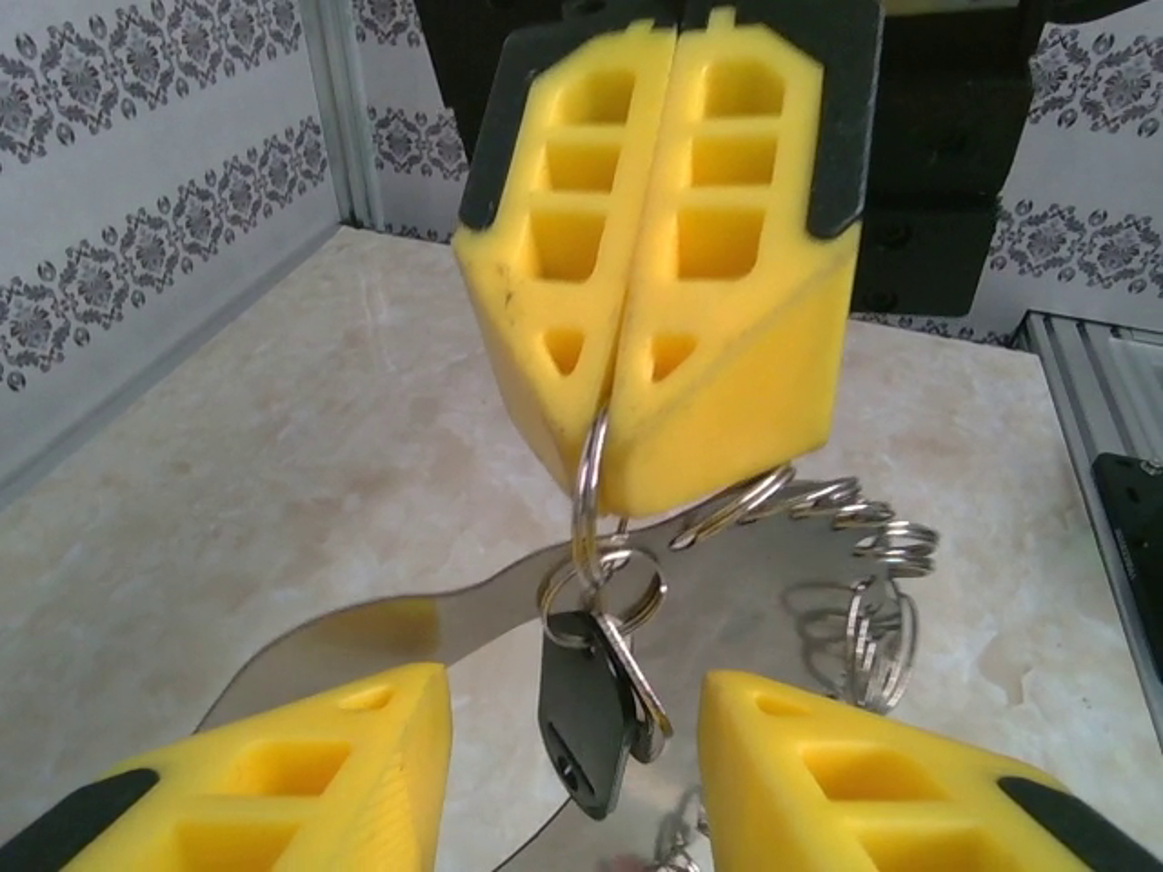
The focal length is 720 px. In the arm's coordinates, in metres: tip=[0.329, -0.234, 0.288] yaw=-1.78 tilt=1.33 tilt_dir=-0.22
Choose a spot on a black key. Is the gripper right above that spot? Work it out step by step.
Black key: at (586, 727)
Where the gripper would land: (569, 815)
Gap right in the picture ≈ 0.002 m
Gap up in the picture ≈ 0.008 m
Picture right, in the arm's axes = (cos(yaw), sin(yaw)) = (cos(-1.78), sin(-1.78)) = (-0.208, -0.978)
Picture up, in the arm's axes = (-sin(yaw), cos(yaw)) = (0.978, -0.208)
Move = gap right · picture right + gap up · picture up = 0.002 · (-0.208, -0.978) + 0.008 · (0.978, -0.208) = (0.007, -0.004) m
New position = tip + move = (0.329, -0.234) + (0.007, -0.004) = (0.336, -0.238) m
Distance to move = √(0.007² + (-0.004)²) = 0.008 m
Lined up (within 0.02 m)? 0.008 < 0.02, so yes
